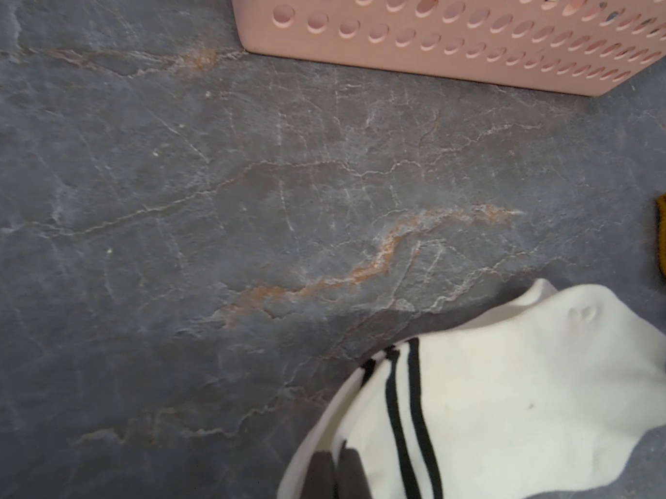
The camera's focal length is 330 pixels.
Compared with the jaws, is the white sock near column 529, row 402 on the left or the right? Right, as far as I can tell.
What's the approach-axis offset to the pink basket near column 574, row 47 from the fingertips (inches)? Approx. 6.1 in.
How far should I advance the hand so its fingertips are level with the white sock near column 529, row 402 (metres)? Still 0.051 m.
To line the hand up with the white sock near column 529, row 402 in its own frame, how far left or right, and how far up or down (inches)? It's 3.7 in to the right and 1.0 in down in the gripper's frame.
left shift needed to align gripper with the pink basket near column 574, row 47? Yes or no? No.
